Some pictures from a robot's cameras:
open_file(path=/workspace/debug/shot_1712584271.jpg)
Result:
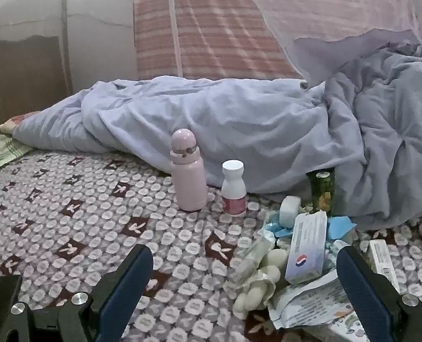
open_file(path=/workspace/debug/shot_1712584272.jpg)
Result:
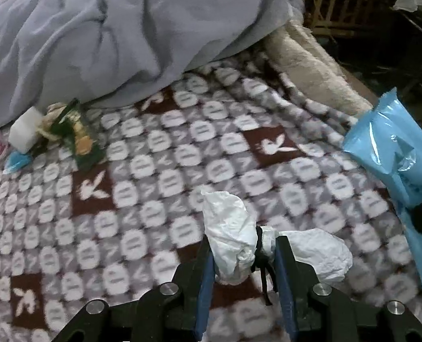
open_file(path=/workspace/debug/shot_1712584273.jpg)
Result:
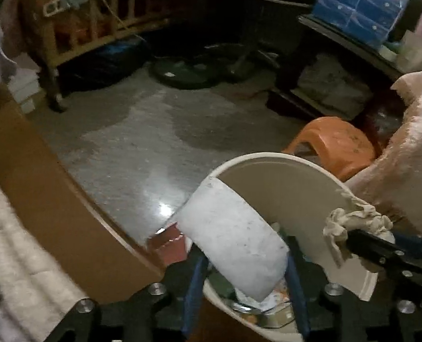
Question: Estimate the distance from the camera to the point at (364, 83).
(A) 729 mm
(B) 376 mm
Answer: (A)

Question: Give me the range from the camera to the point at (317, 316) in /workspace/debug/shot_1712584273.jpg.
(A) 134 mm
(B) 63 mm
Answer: (B)

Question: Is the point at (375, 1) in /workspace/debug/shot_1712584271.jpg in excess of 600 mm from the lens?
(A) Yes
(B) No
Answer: (B)

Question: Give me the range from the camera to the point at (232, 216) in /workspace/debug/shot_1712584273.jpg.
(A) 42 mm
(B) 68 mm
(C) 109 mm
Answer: (C)

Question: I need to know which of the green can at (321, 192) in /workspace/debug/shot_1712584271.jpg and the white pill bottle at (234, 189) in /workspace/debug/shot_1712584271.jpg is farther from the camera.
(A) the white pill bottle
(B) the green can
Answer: (A)

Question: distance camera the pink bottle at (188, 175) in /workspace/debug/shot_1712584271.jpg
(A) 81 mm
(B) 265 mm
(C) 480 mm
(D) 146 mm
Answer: (C)

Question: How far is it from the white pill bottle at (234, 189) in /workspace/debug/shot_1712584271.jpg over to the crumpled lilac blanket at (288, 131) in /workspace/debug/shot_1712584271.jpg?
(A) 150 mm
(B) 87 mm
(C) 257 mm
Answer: (A)

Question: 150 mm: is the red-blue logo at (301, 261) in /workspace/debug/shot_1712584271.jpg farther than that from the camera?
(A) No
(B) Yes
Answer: (B)

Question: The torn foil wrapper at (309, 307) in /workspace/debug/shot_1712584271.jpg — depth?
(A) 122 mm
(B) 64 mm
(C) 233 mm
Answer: (C)

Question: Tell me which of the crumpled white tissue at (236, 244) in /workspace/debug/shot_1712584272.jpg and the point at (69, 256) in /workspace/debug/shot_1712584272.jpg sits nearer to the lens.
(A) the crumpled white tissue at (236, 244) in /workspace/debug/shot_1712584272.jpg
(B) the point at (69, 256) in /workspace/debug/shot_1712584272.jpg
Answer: (A)

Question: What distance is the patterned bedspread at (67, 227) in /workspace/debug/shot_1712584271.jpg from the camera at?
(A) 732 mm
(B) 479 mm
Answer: (B)

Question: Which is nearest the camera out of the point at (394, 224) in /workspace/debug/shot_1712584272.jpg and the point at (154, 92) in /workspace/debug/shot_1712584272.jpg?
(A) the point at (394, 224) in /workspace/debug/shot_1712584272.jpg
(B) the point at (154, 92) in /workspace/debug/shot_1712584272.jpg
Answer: (A)

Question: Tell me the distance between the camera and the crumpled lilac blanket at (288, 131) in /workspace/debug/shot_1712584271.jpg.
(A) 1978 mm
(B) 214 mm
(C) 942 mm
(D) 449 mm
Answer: (D)

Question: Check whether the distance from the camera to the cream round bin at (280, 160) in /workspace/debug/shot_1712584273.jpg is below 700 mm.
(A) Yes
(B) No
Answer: (A)

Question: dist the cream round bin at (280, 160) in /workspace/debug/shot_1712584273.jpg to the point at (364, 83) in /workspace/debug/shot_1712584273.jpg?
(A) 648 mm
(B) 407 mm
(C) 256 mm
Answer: (A)

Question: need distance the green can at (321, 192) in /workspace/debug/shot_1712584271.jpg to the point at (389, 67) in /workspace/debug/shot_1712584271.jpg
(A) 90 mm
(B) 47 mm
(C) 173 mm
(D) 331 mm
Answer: (D)

